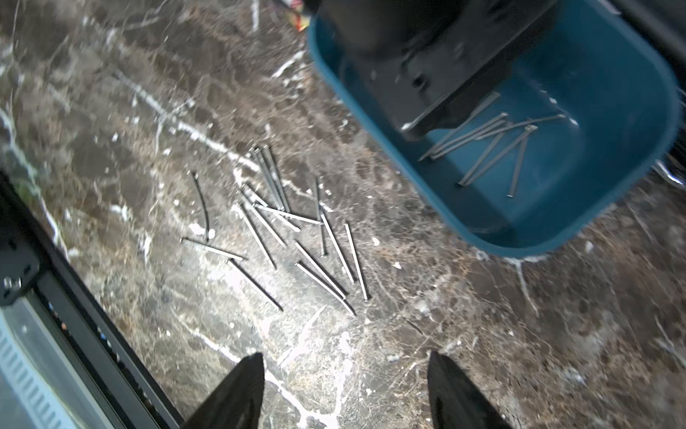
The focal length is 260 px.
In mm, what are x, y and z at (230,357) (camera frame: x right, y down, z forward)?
(-112, 134, 257)

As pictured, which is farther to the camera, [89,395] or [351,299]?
[89,395]

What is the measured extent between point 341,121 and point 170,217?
205 mm

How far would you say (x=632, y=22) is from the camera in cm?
18.1

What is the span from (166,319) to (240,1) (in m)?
0.329

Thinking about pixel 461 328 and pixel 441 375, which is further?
pixel 461 328

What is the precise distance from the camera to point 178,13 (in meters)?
0.295

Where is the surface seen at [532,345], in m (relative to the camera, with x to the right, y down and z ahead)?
(0.164, 0.106, 0.223)

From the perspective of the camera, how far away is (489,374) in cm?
22.5

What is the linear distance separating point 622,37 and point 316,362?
0.331m

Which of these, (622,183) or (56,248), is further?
(56,248)

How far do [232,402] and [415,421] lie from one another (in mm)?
224

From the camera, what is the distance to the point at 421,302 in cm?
23.7

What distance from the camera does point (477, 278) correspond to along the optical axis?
0.233 m

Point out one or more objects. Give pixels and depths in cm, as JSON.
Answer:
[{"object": "loose nails", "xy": [291, 225], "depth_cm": 25.6}]

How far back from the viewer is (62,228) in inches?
11.59

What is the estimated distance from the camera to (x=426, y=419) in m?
0.229

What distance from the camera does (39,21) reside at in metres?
0.321
